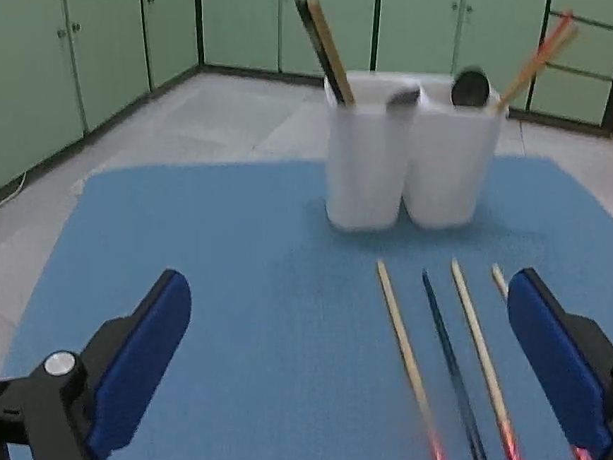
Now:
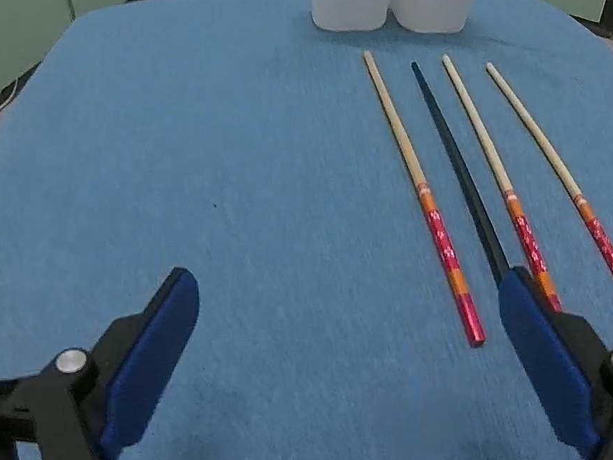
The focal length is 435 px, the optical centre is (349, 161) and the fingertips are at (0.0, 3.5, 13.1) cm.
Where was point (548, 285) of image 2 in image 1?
out of view
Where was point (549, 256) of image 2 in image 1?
out of view
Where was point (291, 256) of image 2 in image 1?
out of view
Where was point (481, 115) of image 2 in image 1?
[484, 335]
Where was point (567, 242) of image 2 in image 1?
out of view
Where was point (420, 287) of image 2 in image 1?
out of view
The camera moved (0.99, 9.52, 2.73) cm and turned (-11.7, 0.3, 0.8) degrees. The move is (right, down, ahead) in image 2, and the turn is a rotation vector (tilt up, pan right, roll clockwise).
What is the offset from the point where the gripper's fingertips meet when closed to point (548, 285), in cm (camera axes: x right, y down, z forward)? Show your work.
In image 1: out of view, so can't triangulate
Estimated depth ≈ 18.1 cm
Right of the camera ≈ 9.2 cm
Down from the camera ≈ 5.7 cm
From the fingertips = (right, down, depth) - fingertips = (9.2, 5.7, 18.1) - (0.0, 3.5, 13.1) = (9.2, 2.2, 5.0) cm
Between the fingers? no
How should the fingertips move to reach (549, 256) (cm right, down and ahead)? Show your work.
In image 1: out of view, so can't triangulate
Estimated depth ≈ 19.7 cm
Right of the camera ≈ 10.0 cm
Down from the camera ≈ 4.7 cm
From the fingertips = (right, down, depth) - fingertips = (10.0, 4.7, 19.7) - (0.0, 3.5, 13.1) = (10.0, 1.2, 6.6) cm
Between the fingers? no
